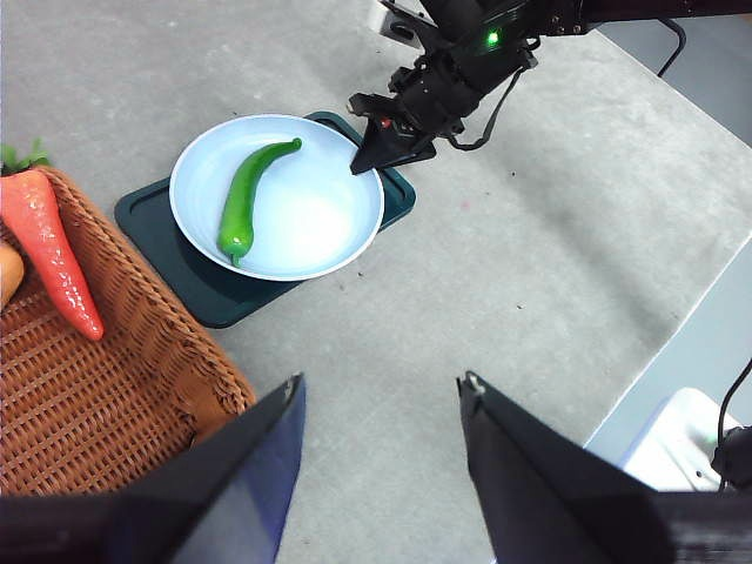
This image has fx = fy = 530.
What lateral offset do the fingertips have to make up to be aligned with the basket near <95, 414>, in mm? Left: 210 millimetres.
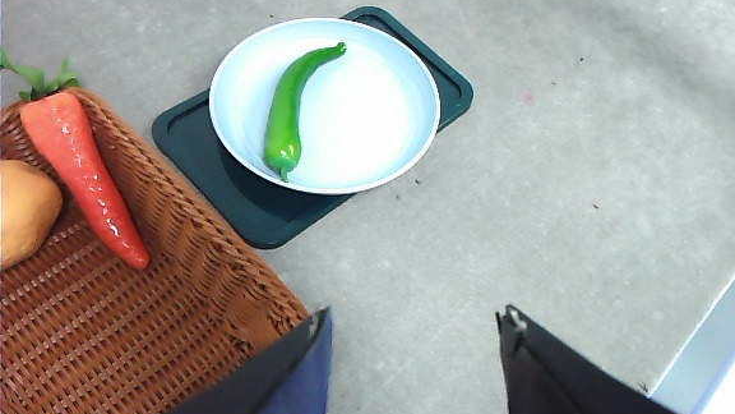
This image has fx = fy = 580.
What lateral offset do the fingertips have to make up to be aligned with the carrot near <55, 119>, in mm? Left: 254 millimetres.
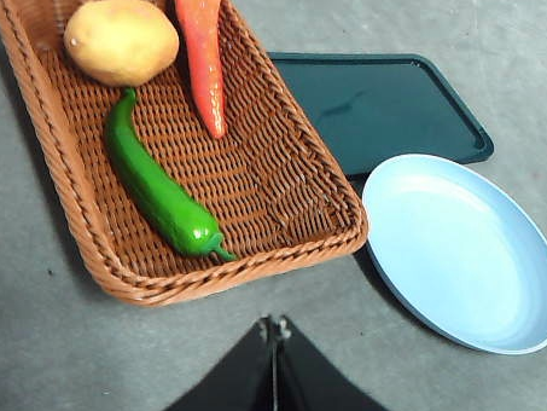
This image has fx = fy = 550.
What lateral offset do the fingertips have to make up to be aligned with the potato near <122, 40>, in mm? Left: 109 millimetres.
